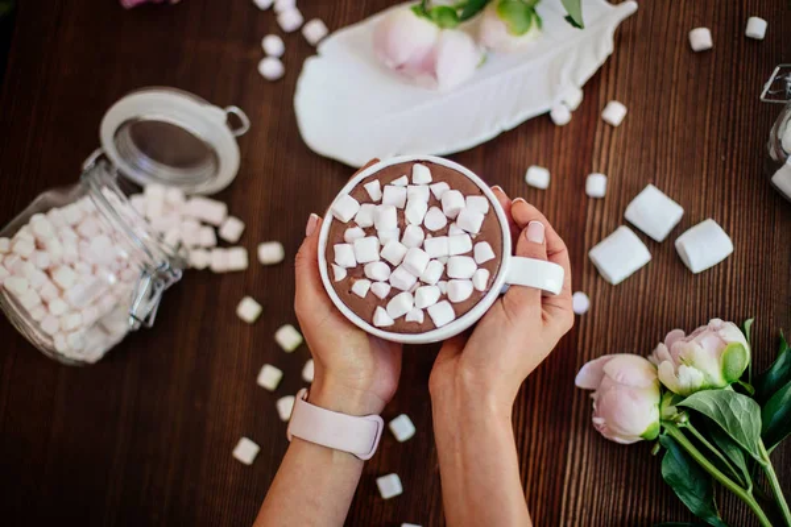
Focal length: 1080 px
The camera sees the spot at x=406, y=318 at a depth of 24.0 inches.
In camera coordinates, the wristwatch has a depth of 25.8 inches.
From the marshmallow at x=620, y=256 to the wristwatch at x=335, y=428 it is 9.0 inches.
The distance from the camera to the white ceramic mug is 24.0 inches.
